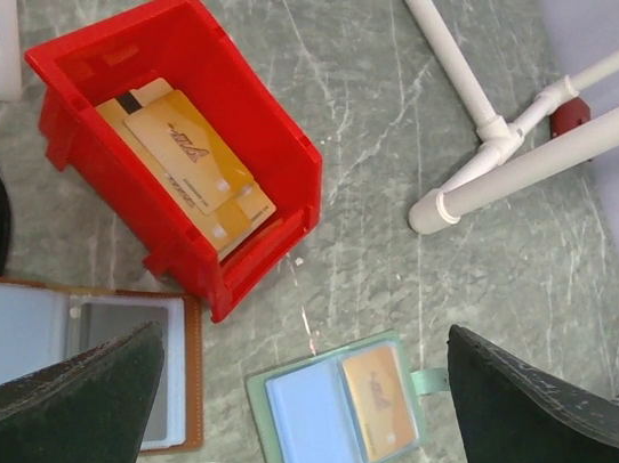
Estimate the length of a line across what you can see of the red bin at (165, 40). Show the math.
Real size: about 18.5 cm
Opposite edges: (78, 30), (284, 255)
Apparent size = sqrt((284 - 78)^2 + (255 - 30)^2) = 305 px
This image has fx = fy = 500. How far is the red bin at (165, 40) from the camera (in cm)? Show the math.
Depth = focal length * real size / apparent size = 500 * 18.5 / 305 = 30.3 cm
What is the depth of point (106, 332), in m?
0.305
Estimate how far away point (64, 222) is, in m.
0.313
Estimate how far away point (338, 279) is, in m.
0.430
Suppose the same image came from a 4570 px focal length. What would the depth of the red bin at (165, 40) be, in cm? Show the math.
Depth = focal length * real size / apparent size = 4570 * 18.5 / 305 = 277.2 cm
